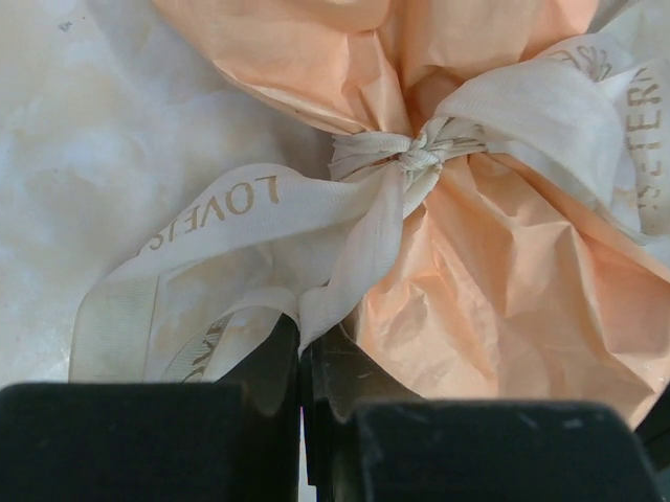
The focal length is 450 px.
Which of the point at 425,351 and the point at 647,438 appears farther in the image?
the point at 647,438

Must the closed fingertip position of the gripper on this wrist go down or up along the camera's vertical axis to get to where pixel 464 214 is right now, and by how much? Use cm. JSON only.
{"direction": "up", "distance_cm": 3.0}

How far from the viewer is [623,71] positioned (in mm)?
132

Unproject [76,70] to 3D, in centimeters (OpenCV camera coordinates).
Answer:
(-8.7, -6.1, 14.7)

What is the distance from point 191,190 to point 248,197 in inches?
1.52

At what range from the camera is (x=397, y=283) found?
13.3 centimetres

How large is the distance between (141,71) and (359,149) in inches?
3.34

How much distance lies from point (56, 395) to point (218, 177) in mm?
134

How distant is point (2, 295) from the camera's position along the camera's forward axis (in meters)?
0.147

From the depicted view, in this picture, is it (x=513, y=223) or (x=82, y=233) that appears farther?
(x=82, y=233)

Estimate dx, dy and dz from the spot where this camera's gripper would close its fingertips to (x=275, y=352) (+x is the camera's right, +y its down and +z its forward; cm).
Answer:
(-0.5, 0.3, -5.1)

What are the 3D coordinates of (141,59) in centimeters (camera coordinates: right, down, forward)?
(-6.6, -6.6, 15.1)

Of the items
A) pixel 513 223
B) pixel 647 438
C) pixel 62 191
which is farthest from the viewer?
pixel 647 438

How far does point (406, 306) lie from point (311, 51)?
0.253ft

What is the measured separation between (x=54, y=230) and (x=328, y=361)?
11.4cm

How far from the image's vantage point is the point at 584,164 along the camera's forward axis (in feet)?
0.369

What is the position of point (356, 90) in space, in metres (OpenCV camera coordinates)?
(0.006, -0.044, 0.124)

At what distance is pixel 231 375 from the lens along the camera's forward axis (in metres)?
0.086

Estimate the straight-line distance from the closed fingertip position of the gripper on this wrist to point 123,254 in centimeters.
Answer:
6.9

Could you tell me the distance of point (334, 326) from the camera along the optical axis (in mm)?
118

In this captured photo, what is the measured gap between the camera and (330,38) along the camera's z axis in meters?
0.122

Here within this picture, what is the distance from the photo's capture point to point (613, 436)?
3.3 centimetres

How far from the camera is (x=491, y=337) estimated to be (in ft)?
0.464

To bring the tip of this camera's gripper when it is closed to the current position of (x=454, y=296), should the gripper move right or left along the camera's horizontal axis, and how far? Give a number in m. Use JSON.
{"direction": "right", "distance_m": 0.044}

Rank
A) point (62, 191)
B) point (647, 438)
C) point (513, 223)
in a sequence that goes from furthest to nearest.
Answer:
1. point (647, 438)
2. point (62, 191)
3. point (513, 223)

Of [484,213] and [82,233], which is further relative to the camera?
[82,233]

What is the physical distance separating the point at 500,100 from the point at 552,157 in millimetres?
18
